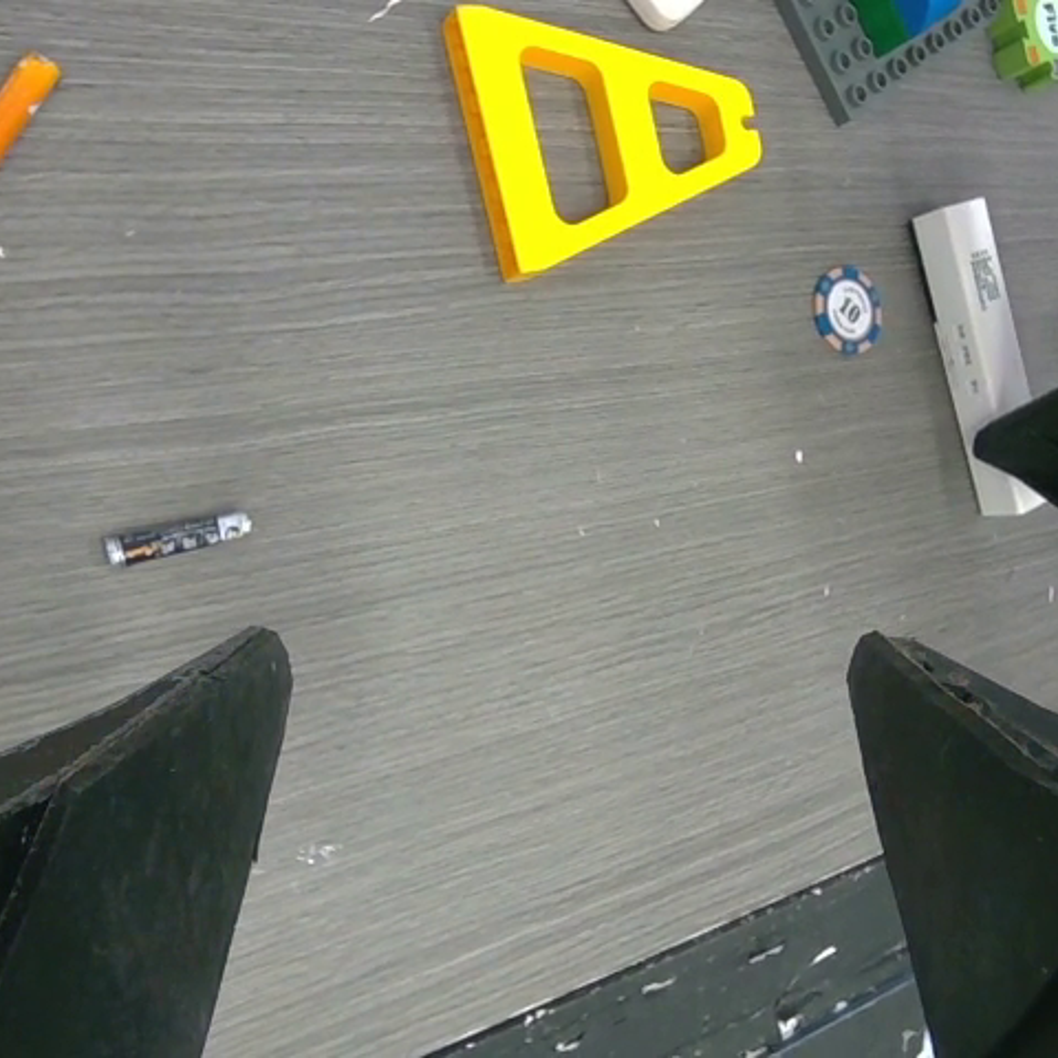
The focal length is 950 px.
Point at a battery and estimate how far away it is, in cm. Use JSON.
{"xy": [179, 538], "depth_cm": 29.3}
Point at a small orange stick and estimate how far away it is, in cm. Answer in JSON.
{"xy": [29, 87], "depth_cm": 27.5}
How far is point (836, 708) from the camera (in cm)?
43.3
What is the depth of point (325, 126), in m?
0.325
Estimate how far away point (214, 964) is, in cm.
11.6
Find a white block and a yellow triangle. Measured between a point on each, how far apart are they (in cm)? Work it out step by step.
White block: pixel (957, 252), depth ~ 44.1 cm
Yellow triangle: pixel (627, 82), depth ~ 36.6 cm
Offset in the image plane ~ 16.2 cm
Depth offset = 44.1 - 36.6 = 7.5 cm
Distance = sqrt(offset in the image plane**2 + depth offset**2) = sqrt(16.2**2 + 7.5**2) = 17.9 cm
